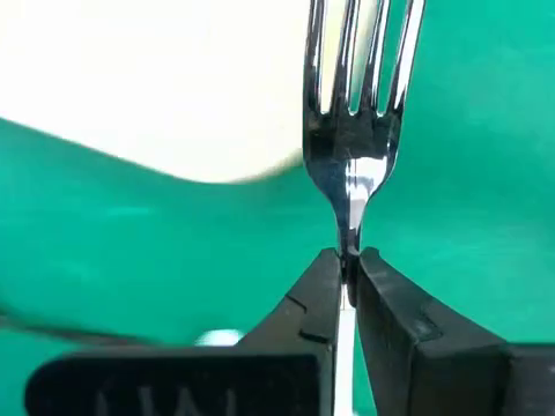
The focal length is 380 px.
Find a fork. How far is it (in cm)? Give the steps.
Location: (350, 138)
Endpoints: (303, 138), (396, 153)
Apparent span = √((396 − 303)² + (153 − 138)²) = 94 px
True span ≈ 2.5 cm
Distance = focal length × true span ÷ apparent span = 380 × 2.5 ÷ 94 = 10.1 cm
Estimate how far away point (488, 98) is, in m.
0.164
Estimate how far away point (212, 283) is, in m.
0.213
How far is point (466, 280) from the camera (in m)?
0.188
